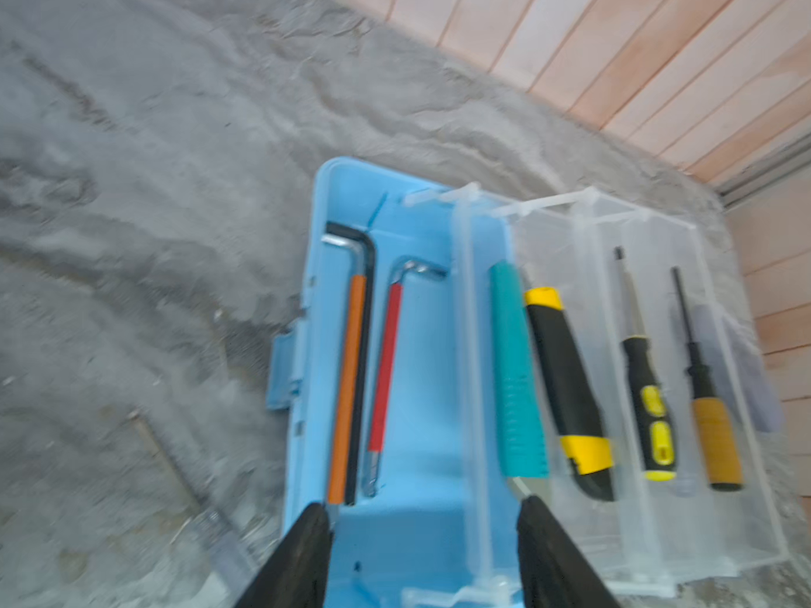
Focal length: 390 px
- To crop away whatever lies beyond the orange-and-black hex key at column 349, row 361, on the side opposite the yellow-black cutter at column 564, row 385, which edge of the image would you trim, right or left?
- Left
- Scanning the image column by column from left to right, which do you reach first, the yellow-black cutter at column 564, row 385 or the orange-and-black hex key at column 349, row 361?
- The orange-and-black hex key
